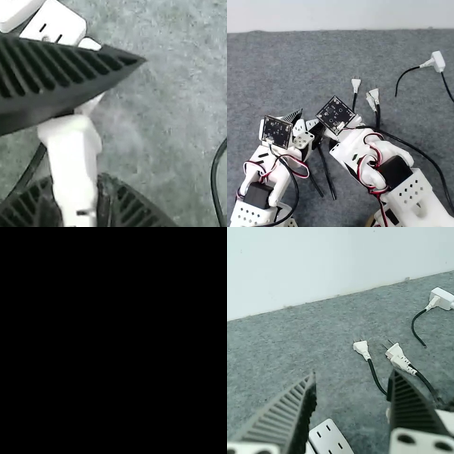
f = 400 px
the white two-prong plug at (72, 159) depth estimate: 0.12 m
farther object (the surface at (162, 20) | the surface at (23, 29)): the surface at (162, 20)
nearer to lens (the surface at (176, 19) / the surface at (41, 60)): the surface at (41, 60)
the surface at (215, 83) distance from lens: 0.28 m
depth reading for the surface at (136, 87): 0.27 m
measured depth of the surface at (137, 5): 0.29 m
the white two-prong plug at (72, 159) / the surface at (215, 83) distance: 0.18 m
